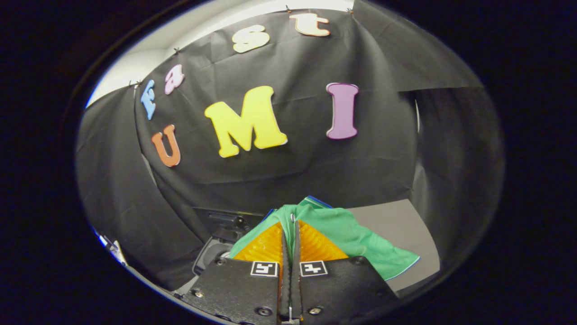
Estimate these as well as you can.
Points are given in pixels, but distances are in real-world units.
- How far is the spot at (283, 80) away from the spot at (322, 241)?
- 64.0 cm.
- I need to know which of the spot at (237, 196) and the spot at (283, 80) is farther from the camera.
- The spot at (237, 196).
- I'd like the distance from the camera to the spot at (244, 123).
- 60.8 cm.
- Note to self: check how much farther the spot at (318, 141) is from the camera than the spot at (322, 241).
- 52.4 cm.
- How far back from the lens is the spot at (209, 163)?
- 72.3 cm.
- how far away is the spot at (217, 217) from the camera in this shot
- 44.1 cm.
